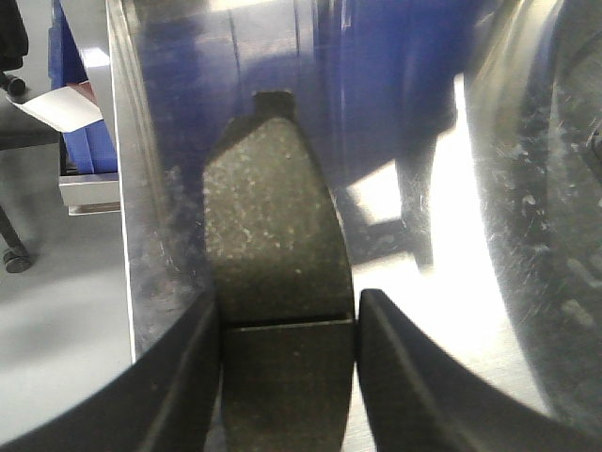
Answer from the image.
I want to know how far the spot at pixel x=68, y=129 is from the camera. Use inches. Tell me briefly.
Looks like 28.0 inches.

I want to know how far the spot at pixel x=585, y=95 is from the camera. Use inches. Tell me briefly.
Looks like 19.1 inches.

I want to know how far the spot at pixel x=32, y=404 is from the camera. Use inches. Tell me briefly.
Looks like 41.2 inches.

